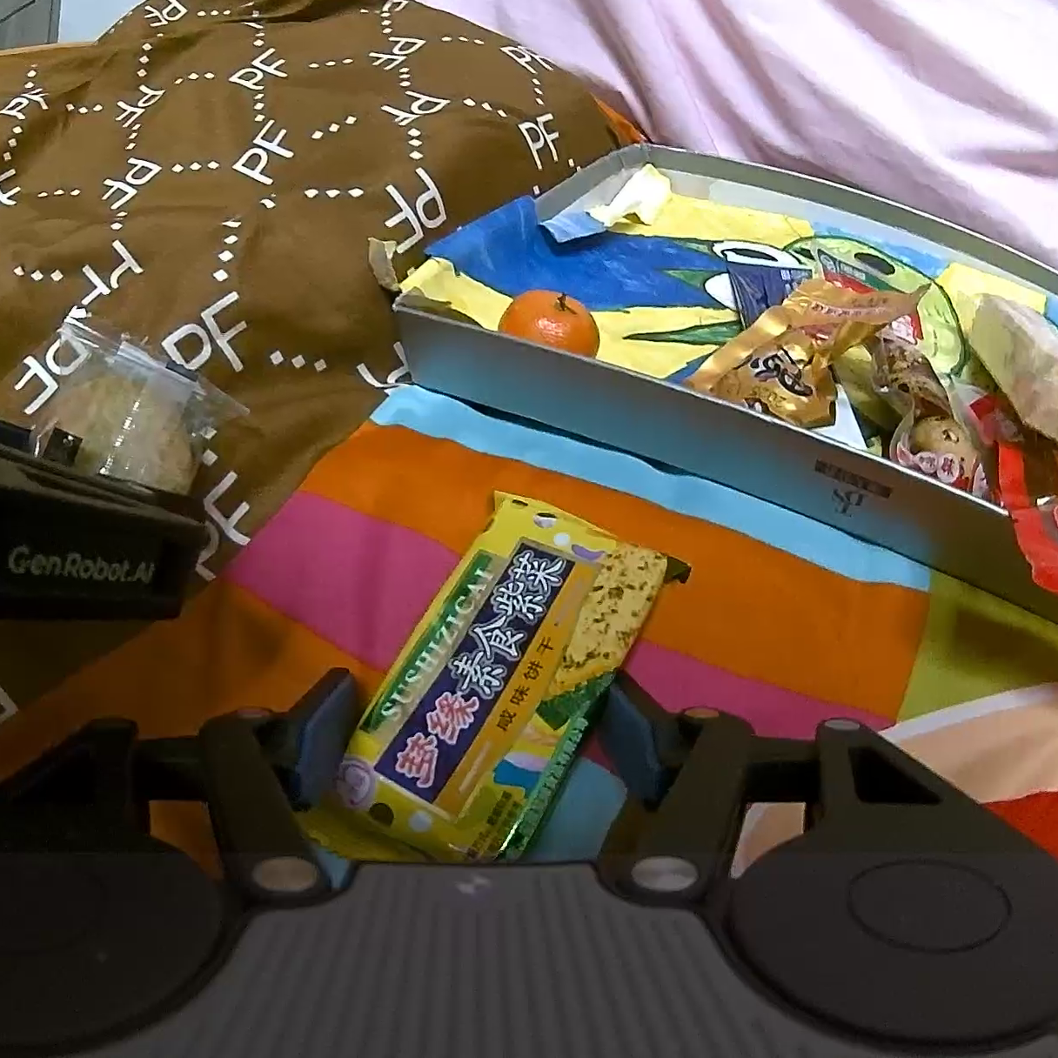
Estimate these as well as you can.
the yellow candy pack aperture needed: 5 cm
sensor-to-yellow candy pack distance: 14 cm
